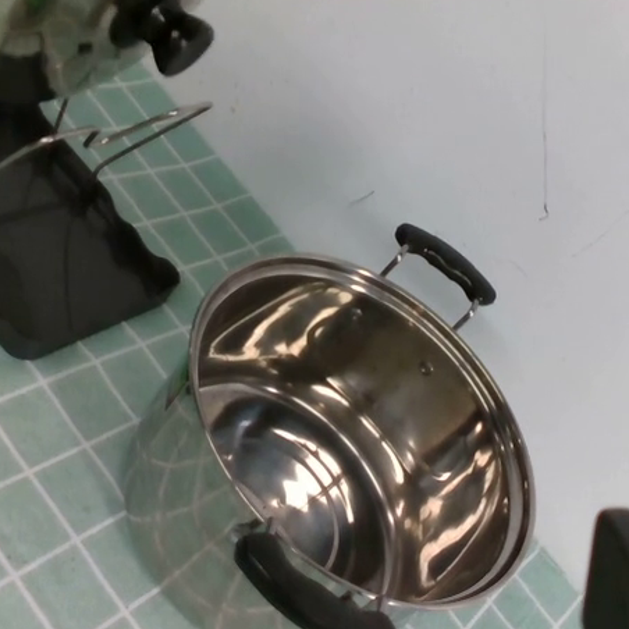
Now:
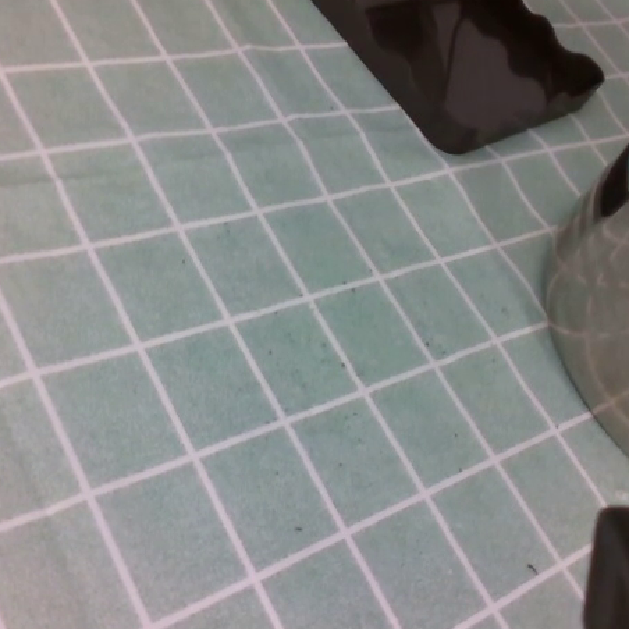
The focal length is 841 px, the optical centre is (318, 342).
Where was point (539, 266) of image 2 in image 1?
[123, 456]
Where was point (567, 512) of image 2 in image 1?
out of view
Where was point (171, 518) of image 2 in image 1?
out of view
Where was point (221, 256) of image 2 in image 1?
out of view
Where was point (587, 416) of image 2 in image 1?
[156, 591]
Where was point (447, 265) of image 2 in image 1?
[35, 474]
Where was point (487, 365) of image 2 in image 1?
[66, 564]
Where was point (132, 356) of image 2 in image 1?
out of view
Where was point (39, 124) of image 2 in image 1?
out of view
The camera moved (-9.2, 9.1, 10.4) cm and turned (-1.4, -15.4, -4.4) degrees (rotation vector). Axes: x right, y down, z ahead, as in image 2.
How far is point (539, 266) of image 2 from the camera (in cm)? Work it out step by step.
Match in image 1: (123, 456)
Lens distortion: small
With the camera's turn undone = (123, 456) rotated by (1.4, 15.4, 4.4) degrees = (345, 426)
Disparity in x = 345 - 539 = -194 px
Pixels from centre = 345 - 318 = 27 px
Depth = (focal length * move right - pixels from centre * move ahead) / disparity = (841 * (-9.2) - 27 * 10.4) / (-194) = (-7737.2 - 280.8) / (-194) = -8018 / (-194) = 41.3 cm
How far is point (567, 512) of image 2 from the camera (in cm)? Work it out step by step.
Match in image 1: out of view, so can't triangulate
Depth: about 34.9 cm
